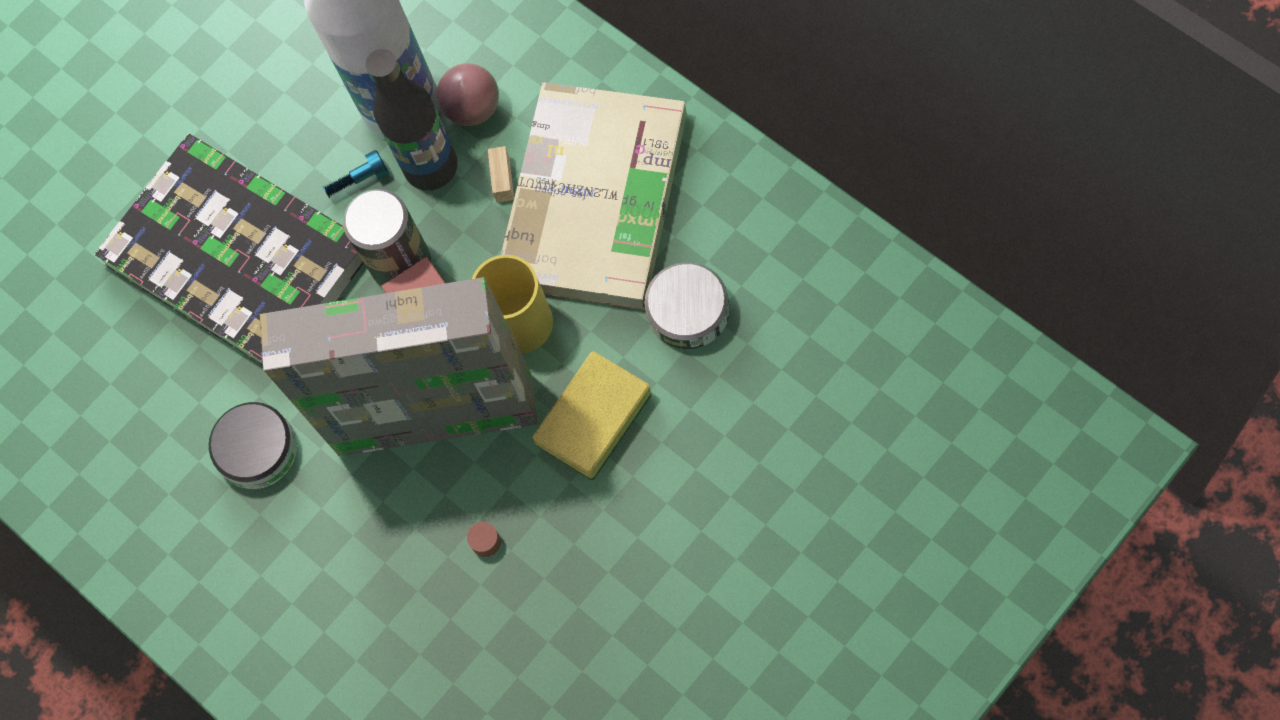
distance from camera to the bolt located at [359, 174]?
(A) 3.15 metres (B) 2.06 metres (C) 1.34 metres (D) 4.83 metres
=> (B)
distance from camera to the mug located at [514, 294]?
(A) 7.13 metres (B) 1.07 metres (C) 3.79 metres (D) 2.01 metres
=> (D)
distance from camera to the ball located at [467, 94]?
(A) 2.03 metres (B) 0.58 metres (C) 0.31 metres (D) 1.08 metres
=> (A)
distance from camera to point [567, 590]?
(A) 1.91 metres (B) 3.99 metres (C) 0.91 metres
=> (A)
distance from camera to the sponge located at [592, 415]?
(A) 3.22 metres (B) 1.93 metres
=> (B)
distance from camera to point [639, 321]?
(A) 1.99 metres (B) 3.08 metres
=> (A)
